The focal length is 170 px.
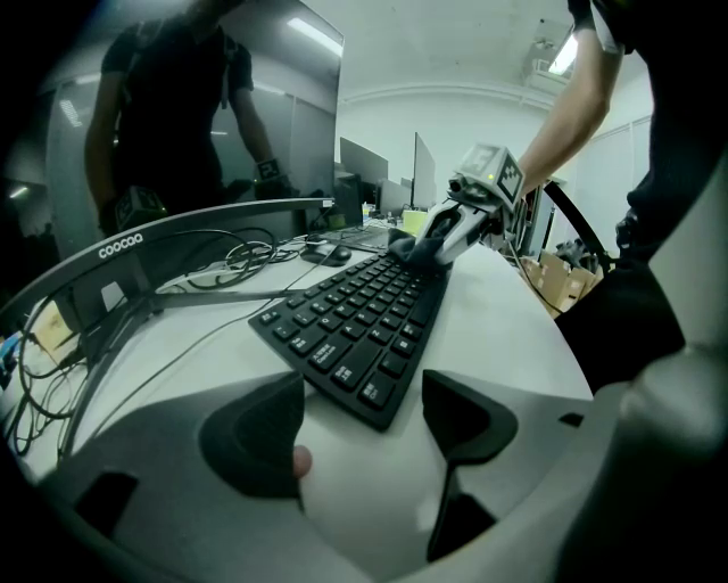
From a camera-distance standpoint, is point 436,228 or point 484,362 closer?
point 484,362

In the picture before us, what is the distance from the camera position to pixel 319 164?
0.820 feet

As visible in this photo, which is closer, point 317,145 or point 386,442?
point 386,442

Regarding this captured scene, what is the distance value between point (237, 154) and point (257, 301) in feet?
0.582

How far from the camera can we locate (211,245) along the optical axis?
26.9cm

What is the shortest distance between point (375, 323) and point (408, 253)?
157mm

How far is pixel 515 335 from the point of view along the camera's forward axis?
15.6cm

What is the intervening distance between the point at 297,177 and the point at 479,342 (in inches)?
12.53

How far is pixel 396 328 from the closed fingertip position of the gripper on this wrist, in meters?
0.039

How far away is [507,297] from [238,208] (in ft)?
1.315

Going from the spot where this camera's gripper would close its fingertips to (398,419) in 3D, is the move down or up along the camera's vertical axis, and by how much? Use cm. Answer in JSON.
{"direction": "down", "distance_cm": 2.6}

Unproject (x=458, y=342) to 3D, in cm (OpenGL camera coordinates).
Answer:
(9.0, -5.0, -14.9)

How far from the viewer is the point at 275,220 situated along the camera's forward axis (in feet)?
1.273

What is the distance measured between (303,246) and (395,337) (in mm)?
371

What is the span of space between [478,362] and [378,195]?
2.985 feet

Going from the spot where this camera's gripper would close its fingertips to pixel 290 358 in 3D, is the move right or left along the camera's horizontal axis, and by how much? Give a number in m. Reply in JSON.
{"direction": "left", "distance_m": 0.057}

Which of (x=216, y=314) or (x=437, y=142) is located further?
(x=437, y=142)

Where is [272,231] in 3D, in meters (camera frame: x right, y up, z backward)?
(-0.235, 0.148, -0.391)

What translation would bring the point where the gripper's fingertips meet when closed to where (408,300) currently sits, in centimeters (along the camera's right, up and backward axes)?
(3.7, 4.3, -6.4)

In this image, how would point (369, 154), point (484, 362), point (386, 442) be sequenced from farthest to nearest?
point (369, 154) → point (484, 362) → point (386, 442)

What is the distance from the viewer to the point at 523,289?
0.265m

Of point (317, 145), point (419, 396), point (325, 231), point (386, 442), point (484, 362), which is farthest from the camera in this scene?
point (325, 231)

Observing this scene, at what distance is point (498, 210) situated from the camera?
0.624ft

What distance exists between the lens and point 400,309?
0.159 metres

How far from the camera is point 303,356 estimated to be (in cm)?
10.5

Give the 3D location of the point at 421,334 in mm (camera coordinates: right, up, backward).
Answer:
(47, -37, -137)

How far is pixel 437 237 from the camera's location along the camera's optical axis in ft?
0.759
